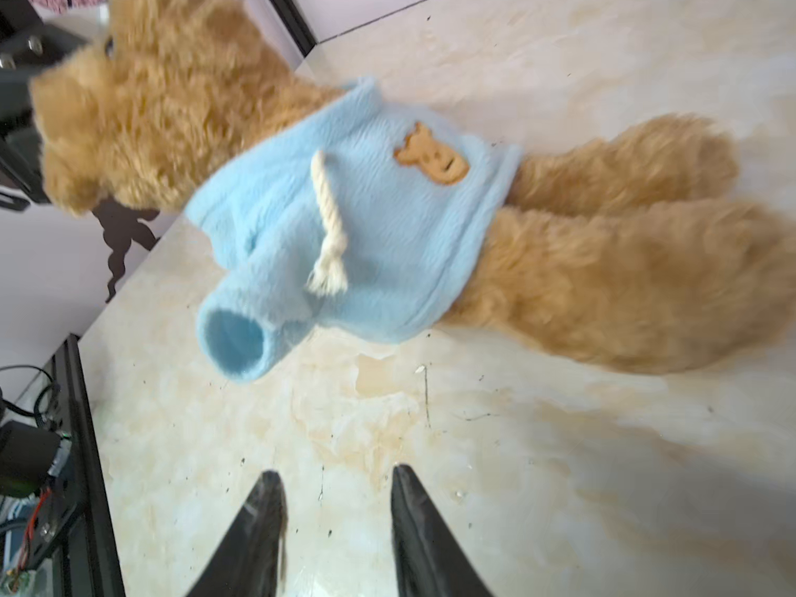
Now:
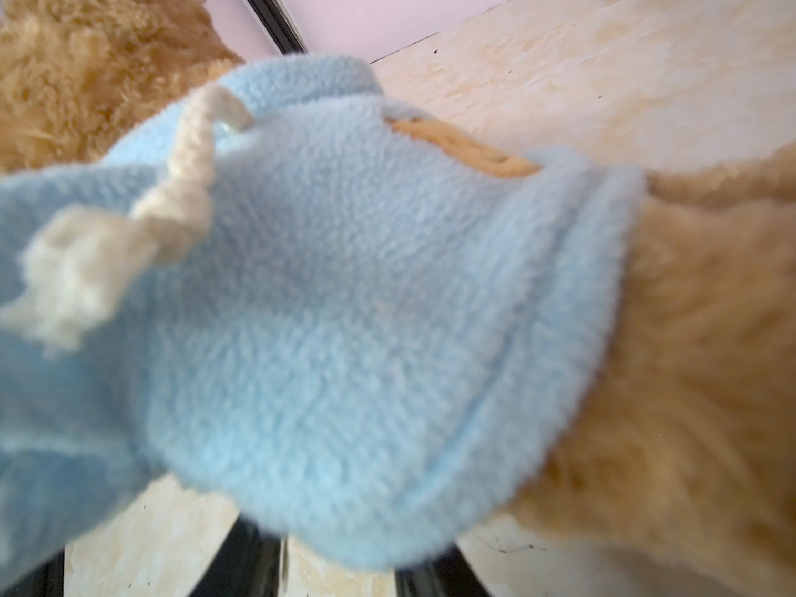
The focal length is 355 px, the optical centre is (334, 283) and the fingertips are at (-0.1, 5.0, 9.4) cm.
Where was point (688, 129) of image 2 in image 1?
[632, 107]
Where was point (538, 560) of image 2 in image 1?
[493, 422]
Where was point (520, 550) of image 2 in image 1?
[481, 417]
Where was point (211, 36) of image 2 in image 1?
[266, 52]
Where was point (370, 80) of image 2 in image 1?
[380, 104]
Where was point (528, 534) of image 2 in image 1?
[486, 406]
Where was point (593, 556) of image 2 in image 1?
[529, 415]
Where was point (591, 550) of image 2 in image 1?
[528, 411]
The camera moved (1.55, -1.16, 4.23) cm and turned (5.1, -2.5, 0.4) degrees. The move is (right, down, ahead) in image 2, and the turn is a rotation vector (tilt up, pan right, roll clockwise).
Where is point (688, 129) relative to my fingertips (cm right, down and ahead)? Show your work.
Same point in image 1: (632, 107)
Lens distortion: small
Corrected for the turn = (632, 107) rotated by (-5.1, 2.5, -0.4) degrees = (645, 137)
Shift in x = 645 − 688 = -43 px
Pixels from centre = 645 − 334 = 311 px
Depth = (focal length × move right − pixels from centre × move ahead) / shift = (355 × 1.55 − 311 × 4.23) / (-43) = (550.25 − 1315.53) / (-43) = -765.28 / (-43) = 17.8 cm
Right of the camera ≈ 17.9 cm
Down from the camera ≈ -7.2 cm
From the fingertips = (right, down, depth) − fingertips = (17.9, -7.2, 17.8) − (-0.1, 5.0, 9.4) = (18.0, -12.2, 8.4) cm
Between the fingers? no
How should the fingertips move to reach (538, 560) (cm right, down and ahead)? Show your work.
Same point in image 1: (493, 422)
Lens distortion: small
Corrected for the turn = (493, 422) rotated by (-5.1, 2.5, -0.4) degrees = (520, 462)
Shift in y = 462 − 560 = -98 px
Pixels from centre = 462 − 283 = 179 px
Depth = (focal length × move down − pixels from centre × move ahead) / shift = (355 × (-1.16) − 179 × 4.23) / (-98) = (-411.8 − 757.17) / (-98) = -1168.97 / (-98) = 11.9 cm
Right of the camera ≈ 6.9 cm
Down from the camera ≈ 8.7 cm
From the fingertips = (right, down, depth) − fingertips = (6.9, 8.7, 11.9) − (-0.1, 5.0, 9.4) = (7.0, 3.7, 2.5) cm
Between the fingers? no
